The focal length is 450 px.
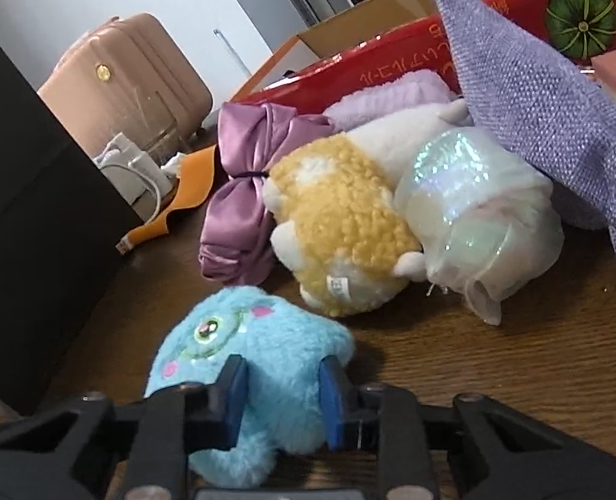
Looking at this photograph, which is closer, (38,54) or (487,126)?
(487,126)

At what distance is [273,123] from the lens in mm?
257

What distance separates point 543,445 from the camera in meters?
0.07

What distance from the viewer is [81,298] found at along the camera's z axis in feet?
1.23

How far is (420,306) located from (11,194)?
1.165ft

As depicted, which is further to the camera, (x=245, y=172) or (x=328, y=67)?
(x=328, y=67)

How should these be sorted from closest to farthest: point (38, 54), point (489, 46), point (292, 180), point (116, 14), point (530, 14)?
point (489, 46) → point (292, 180) → point (530, 14) → point (116, 14) → point (38, 54)

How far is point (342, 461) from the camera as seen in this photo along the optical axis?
13.7cm

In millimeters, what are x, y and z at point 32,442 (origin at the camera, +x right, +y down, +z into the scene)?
(-53, 37, 68)

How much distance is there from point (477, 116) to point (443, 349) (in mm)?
94

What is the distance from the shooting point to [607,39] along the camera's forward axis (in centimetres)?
22.8

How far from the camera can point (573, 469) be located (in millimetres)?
57

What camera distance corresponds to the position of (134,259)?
42.0 cm

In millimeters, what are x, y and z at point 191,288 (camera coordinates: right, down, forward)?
(-82, 27, 308)

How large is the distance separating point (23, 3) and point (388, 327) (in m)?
3.94

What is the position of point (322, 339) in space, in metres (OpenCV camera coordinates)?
(0.005, 0.028, 0.140)

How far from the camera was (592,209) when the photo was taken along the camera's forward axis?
14.2 centimetres

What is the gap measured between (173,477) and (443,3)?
0.19m

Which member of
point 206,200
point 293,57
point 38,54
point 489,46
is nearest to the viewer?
point 489,46

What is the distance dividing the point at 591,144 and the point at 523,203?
0.102ft

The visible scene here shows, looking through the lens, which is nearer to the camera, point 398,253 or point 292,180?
point 398,253

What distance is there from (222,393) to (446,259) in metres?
0.08

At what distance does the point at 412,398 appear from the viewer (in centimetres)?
9.1
